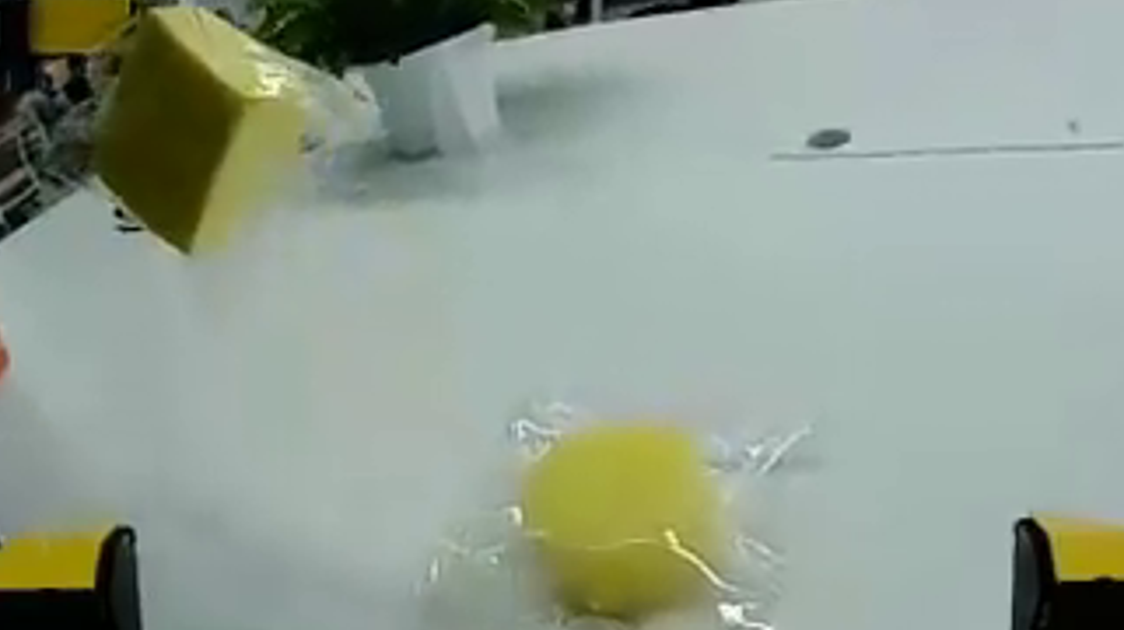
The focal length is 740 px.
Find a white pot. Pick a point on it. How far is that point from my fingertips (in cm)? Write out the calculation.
Where the fingertips would meet: at (636, 512), depth ≈ 12.8 cm
White pot: at (435, 99), depth ≈ 80.2 cm
Ahead = object depth - fingertip depth = 80.2 - 12.8 = 67.4 cm
Right of the fingertips ≈ -16.5 cm
Down from the fingertips ≈ -17.9 cm
Distance = sqrt(ahead^2 + right^2 + down^2) = sqrt(67.4^2 + (-16.5)^2 + (-17.9)^2) = 71.7 cm
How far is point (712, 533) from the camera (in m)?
0.250
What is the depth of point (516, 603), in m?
0.272
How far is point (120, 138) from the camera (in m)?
0.267
